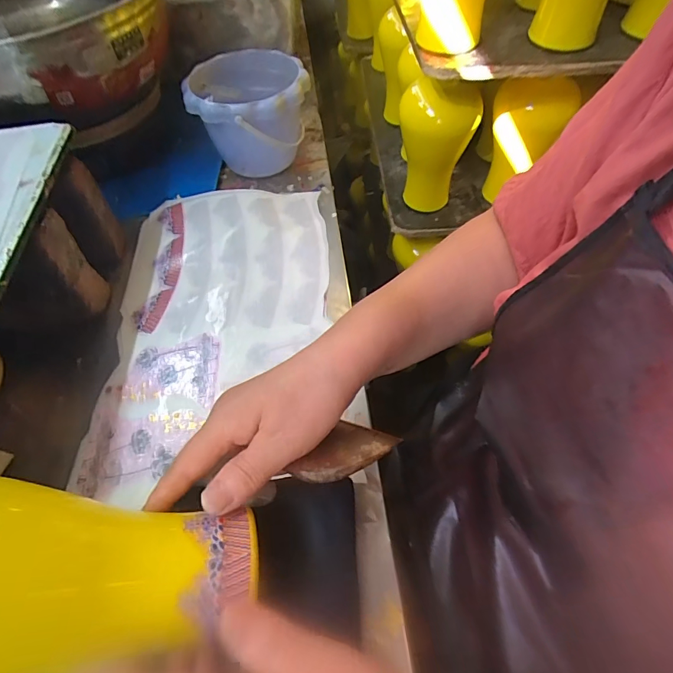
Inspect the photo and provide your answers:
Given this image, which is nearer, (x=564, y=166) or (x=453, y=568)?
(x=564, y=166)

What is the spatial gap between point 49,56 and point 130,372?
0.327 m

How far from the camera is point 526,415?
0.228m

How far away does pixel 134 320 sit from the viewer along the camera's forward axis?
44.9 cm

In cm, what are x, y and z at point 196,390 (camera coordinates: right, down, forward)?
(-13.4, 5.2, 39.8)

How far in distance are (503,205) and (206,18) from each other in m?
0.631

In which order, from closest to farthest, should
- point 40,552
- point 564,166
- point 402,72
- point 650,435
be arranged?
point 650,435, point 40,552, point 564,166, point 402,72

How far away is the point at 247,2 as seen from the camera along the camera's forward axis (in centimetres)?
64.3

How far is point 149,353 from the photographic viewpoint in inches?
16.71

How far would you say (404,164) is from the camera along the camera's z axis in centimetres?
73.1

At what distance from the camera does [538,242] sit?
0.299 metres

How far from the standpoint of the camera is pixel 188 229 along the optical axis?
52.7 cm

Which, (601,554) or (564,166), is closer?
(601,554)

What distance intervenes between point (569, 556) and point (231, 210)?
49.3 centimetres

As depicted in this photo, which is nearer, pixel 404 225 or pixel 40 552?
pixel 40 552

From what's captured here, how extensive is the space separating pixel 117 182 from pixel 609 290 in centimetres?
61.6

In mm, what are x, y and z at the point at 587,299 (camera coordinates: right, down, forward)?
(120, -18, 199)

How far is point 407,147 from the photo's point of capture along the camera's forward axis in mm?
531

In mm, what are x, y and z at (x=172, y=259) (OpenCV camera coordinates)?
(-199, -94, 505)

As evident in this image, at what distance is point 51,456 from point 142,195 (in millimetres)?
389

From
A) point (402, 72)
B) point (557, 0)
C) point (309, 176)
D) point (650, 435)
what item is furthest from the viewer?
point (402, 72)

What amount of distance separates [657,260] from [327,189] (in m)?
0.461

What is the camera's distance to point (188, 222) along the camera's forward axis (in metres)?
0.531
